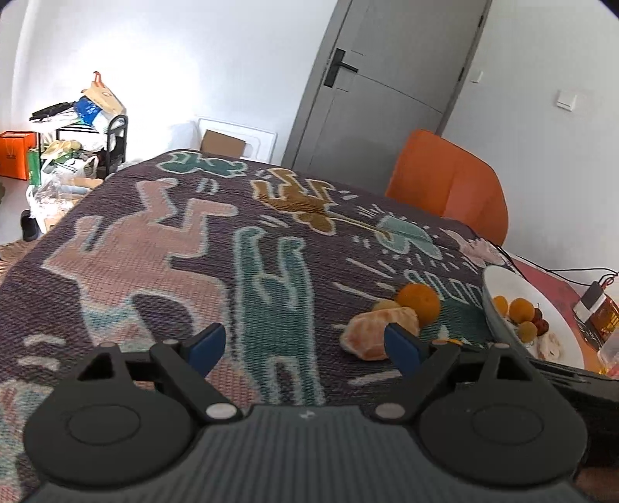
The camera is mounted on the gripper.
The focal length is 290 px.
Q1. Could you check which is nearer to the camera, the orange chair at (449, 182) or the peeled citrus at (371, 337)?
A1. peeled citrus

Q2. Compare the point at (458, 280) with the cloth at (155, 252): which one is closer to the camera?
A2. cloth at (155, 252)

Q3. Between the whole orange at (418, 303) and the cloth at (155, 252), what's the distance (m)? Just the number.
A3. 0.226

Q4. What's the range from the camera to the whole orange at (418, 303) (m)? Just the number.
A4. 0.231

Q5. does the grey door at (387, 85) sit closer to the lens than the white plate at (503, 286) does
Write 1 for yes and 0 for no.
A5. 0

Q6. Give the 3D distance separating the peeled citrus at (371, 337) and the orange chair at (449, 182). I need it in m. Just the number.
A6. 0.763

